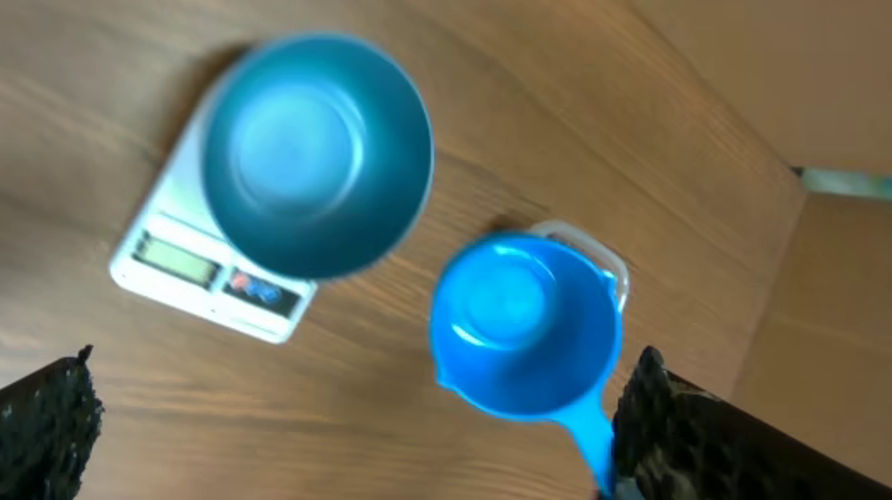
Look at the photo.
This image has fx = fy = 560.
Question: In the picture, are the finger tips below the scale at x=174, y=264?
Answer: Yes.

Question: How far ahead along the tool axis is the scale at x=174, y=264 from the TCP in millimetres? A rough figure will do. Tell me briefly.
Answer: Still 279 mm.

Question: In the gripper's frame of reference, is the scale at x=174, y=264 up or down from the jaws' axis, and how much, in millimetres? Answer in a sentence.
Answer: Go 157 mm down.

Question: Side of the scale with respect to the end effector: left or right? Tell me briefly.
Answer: Hmm, left.

